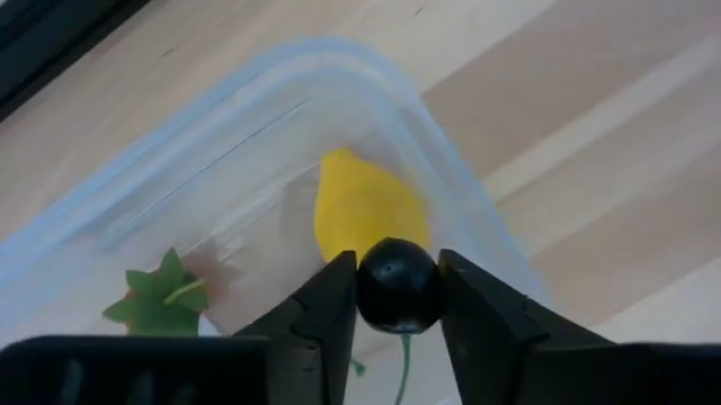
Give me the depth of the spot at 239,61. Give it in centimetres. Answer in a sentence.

The distance from the camera to the spot at 239,61 is 16.0 cm.

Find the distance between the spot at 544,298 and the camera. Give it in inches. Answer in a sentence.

The spot at 544,298 appears at a camera distance of 7.0 in.

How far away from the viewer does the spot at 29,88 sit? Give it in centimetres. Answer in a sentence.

In camera coordinates, the spot at 29,88 has a depth of 16.1 cm.

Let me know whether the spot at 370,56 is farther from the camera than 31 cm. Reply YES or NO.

NO

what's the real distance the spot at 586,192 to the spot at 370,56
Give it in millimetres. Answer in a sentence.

Measured point to point, the spot at 586,192 and the spot at 370,56 are 118 mm apart.

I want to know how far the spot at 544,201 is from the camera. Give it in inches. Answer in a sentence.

From the viewpoint of this photo, the spot at 544,201 is 6.7 in away.

